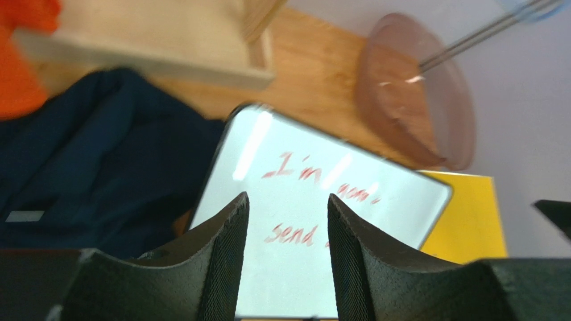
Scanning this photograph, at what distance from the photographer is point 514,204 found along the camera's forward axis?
741 millimetres

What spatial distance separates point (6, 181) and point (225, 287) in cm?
30.5

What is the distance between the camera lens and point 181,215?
0.398 metres

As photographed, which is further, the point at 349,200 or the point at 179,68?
the point at 179,68

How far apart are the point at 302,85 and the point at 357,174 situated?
305 mm

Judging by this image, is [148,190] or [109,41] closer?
[148,190]

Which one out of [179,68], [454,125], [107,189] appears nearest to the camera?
[107,189]

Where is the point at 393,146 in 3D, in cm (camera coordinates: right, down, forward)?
(26.4, -4.4, 73.7)

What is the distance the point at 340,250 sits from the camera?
10.9 centimetres

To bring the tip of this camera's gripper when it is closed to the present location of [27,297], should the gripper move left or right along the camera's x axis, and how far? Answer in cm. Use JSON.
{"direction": "left", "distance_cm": 2.7}

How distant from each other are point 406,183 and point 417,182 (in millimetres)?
24

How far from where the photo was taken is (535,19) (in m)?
0.726

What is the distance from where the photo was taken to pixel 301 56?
0.658 m

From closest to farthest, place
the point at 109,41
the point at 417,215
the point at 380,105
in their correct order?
the point at 109,41 → the point at 417,215 → the point at 380,105

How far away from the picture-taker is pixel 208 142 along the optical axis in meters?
0.420

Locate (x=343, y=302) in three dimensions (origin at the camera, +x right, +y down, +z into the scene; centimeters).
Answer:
(2.0, 5.1, 10.6)

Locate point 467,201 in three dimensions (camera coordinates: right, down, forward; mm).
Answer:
(418, 89, 674)

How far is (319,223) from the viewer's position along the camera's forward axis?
16.28 inches

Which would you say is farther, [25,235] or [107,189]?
[107,189]

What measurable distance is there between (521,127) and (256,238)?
760 mm

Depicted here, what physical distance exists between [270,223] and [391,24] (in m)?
0.605

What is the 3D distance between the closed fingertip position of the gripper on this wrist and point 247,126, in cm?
18.6

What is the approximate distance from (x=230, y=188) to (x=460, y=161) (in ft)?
2.207

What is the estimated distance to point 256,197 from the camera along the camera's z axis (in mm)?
358

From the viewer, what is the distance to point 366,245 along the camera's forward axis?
0.083 m

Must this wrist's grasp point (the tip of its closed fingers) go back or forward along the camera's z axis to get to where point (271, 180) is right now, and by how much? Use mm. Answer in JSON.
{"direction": "forward", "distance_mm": 208}

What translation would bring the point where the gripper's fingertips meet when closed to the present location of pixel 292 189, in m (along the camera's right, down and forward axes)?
(0.004, 0.014, 0.224)
